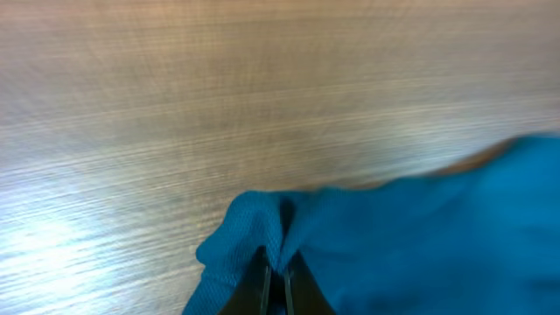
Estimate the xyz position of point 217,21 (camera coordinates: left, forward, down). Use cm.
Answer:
(4.1, 18.5, -8.9)

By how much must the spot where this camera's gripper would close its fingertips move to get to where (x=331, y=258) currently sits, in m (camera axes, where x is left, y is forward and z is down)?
(-0.031, 0.074, 0.026)

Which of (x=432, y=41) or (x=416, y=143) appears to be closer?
(x=416, y=143)

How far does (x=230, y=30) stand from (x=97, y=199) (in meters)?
0.129

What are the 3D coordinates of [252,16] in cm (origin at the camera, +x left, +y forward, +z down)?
(1.9, 19.0, -9.5)

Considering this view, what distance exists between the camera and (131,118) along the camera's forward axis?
0.162m

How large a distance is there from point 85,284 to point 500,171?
0.877 ft

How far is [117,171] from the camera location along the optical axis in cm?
15.5

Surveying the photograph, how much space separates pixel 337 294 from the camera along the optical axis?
0.545 feet

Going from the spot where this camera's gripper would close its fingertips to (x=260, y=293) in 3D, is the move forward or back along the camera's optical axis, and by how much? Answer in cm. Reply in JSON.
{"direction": "back", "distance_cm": 3.2}

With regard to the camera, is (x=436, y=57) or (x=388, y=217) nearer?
(x=388, y=217)

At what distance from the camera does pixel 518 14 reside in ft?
0.781

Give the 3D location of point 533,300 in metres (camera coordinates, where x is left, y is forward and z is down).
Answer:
(-0.169, 0.189, 0.096)

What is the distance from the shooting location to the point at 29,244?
141mm

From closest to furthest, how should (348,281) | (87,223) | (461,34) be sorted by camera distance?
(87,223) < (348,281) < (461,34)

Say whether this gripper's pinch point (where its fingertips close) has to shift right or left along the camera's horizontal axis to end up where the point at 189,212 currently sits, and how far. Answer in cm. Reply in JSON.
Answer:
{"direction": "left", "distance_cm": 5.0}

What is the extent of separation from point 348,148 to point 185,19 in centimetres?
13.3

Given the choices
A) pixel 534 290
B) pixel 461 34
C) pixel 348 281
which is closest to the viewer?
pixel 348 281

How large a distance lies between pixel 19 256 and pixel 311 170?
6.25 inches

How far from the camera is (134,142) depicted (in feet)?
0.525

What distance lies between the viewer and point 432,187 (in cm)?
18.7

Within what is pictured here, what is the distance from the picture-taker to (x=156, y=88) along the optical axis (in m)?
0.168

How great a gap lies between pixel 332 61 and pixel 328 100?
0.095 ft

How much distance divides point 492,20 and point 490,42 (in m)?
0.022

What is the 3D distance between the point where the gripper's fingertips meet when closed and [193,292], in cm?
8.1

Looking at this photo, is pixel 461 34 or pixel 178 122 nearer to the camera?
pixel 178 122

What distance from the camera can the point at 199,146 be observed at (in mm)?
166
